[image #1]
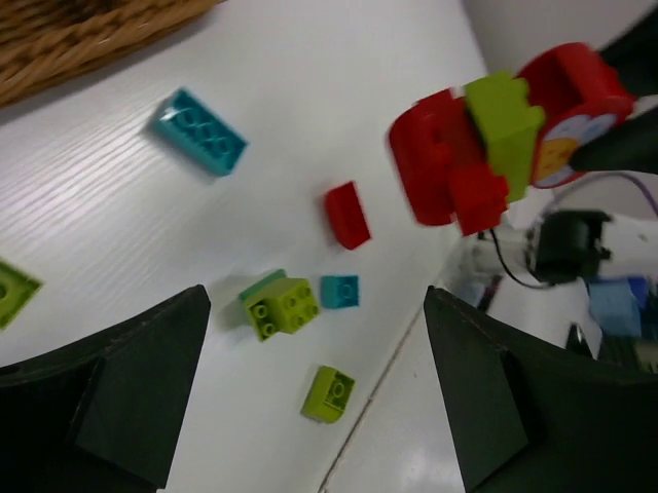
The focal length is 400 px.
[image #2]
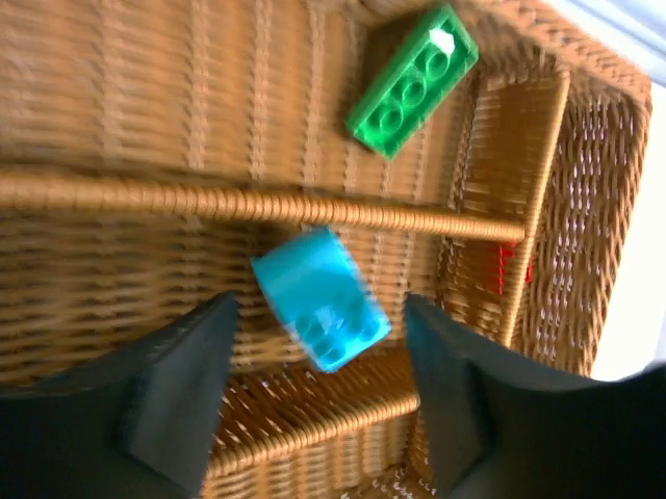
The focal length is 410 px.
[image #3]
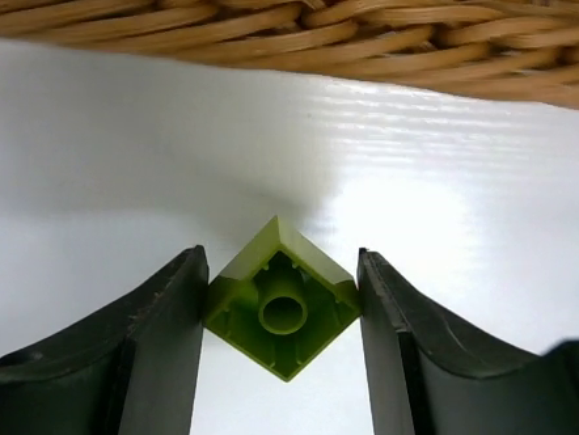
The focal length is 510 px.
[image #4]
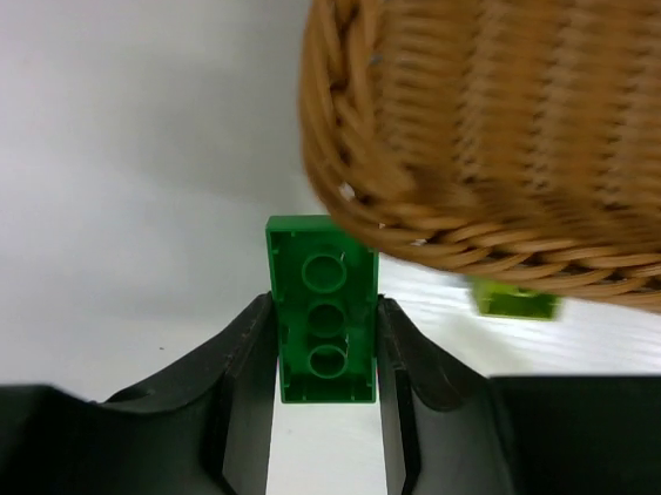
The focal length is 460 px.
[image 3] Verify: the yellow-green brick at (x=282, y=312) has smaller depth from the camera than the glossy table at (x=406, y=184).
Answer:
yes
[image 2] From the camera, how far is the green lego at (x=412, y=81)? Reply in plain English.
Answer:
The range from the camera to the green lego at (x=412, y=81) is 18.0 cm.
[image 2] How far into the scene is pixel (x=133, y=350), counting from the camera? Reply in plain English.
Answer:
From where the picture was taken, pixel (x=133, y=350) is about 9.1 cm away.
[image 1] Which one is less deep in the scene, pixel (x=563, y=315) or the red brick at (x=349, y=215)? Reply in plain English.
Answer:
The nearer to the camera, of pixel (x=563, y=315) and the red brick at (x=349, y=215), is the red brick at (x=349, y=215).
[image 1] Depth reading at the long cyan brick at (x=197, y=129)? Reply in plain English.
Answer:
The distance between the lens and the long cyan brick at (x=197, y=129) is 29.4 cm.
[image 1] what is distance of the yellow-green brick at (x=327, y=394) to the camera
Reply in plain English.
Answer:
The camera is separated from the yellow-green brick at (x=327, y=394) by 37.7 cm.
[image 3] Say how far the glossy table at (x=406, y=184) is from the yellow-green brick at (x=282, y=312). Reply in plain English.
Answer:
Going straight from the glossy table at (x=406, y=184) to the yellow-green brick at (x=282, y=312) covers 6.2 cm.
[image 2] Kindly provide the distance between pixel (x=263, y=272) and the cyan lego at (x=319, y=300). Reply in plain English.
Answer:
Measured in 3D, the distance from pixel (x=263, y=272) to the cyan lego at (x=319, y=300) is 2.4 cm.
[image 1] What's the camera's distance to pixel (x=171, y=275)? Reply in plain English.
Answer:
The camera is separated from pixel (x=171, y=275) by 29.6 cm.
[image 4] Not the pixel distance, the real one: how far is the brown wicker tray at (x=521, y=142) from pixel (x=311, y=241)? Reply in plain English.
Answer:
In the real scene, the brown wicker tray at (x=521, y=142) and pixel (x=311, y=241) are separated by 9.4 cm, point to point.
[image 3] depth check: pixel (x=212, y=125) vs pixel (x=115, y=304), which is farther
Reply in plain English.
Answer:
As for pixel (x=212, y=125) and pixel (x=115, y=304), the farther away is pixel (x=212, y=125).
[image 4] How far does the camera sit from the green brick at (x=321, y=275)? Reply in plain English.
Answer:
The distance between the lens and the green brick at (x=321, y=275) is 13.5 cm.
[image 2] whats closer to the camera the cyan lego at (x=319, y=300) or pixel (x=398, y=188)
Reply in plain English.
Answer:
Comparing the cyan lego at (x=319, y=300) and pixel (x=398, y=188), the smaller distance from the camera belongs to the cyan lego at (x=319, y=300).
